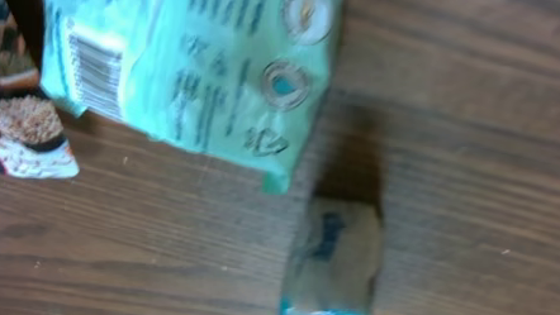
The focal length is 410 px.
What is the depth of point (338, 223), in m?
0.129
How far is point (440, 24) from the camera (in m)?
0.109
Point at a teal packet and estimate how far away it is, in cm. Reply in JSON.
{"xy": [197, 61], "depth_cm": 10.1}
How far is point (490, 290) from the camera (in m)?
0.159
